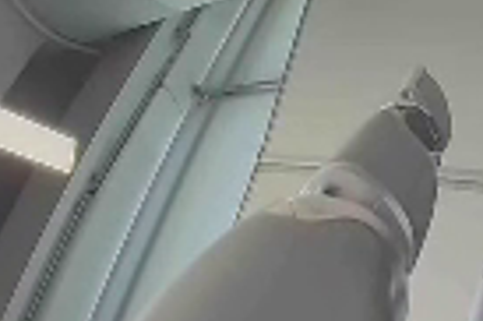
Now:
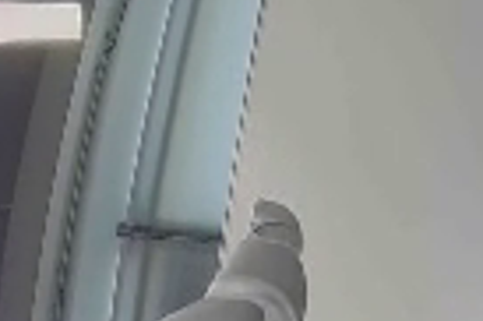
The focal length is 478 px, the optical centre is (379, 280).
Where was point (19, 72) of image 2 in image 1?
[0, 183]
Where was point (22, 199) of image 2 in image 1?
out of view
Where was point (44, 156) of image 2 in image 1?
[6, 273]
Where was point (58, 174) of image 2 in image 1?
[16, 295]
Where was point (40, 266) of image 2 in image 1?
out of view
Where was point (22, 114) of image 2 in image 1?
out of view
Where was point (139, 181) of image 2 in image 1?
out of view
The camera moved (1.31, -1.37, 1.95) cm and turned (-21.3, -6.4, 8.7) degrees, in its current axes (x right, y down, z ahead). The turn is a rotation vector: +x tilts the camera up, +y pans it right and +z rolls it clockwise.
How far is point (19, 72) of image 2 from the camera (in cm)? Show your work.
Same point in image 1: (0, 183)
Lens distortion: too large to triangulate
Depth by eye ≈ 164.6 cm
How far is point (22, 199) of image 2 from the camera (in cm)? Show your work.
Same point in image 1: out of view, so can't triangulate
Depth by eye ≈ 165.7 cm
